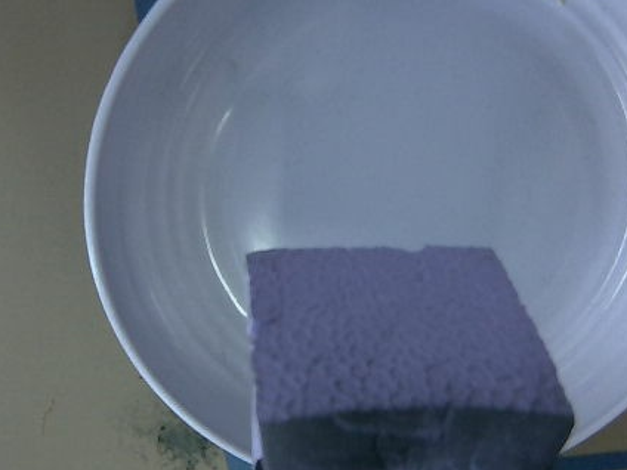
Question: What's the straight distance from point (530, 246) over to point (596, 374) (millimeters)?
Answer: ~53 mm

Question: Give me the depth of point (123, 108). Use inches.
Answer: ~7.8 in

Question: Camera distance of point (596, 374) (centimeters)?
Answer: ~24.0 cm

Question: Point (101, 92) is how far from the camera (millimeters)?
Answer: ~219 mm

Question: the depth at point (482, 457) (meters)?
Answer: ~0.122 m

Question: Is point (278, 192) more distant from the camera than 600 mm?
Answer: no

